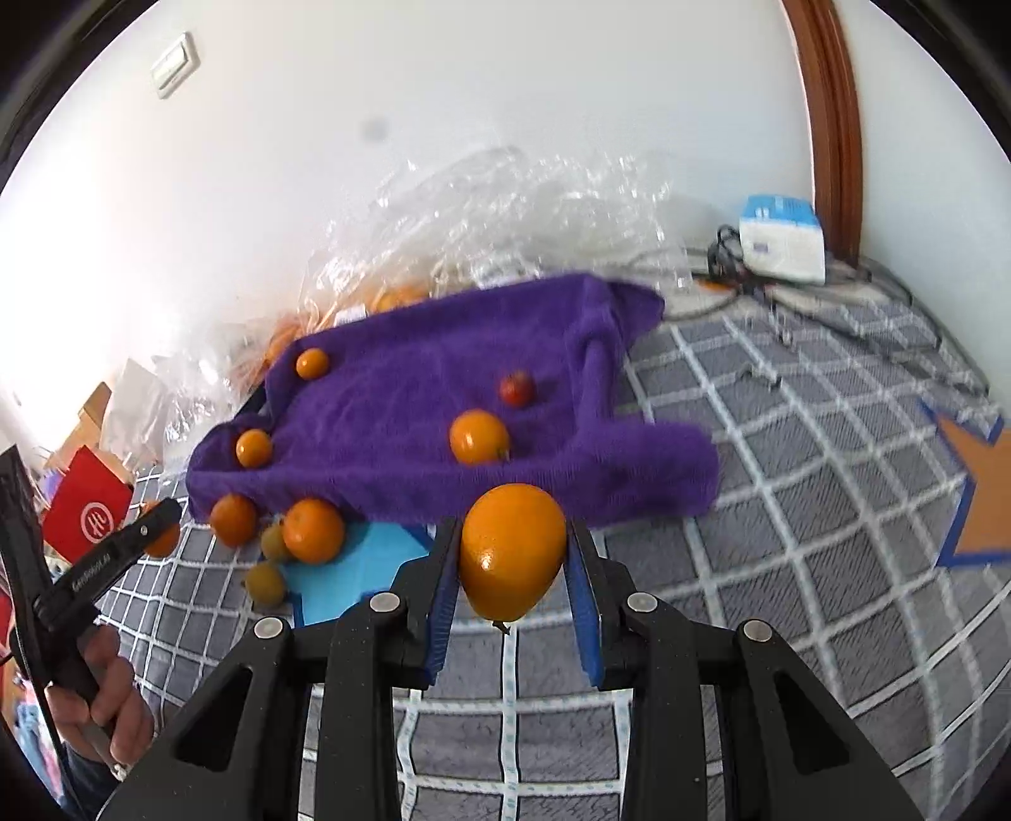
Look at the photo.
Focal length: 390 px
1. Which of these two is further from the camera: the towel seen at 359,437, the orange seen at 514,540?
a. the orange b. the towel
b
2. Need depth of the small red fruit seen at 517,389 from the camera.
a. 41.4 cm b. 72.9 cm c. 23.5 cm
c
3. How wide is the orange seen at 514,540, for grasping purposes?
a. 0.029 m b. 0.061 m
a
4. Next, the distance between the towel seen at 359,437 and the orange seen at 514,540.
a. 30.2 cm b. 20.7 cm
b
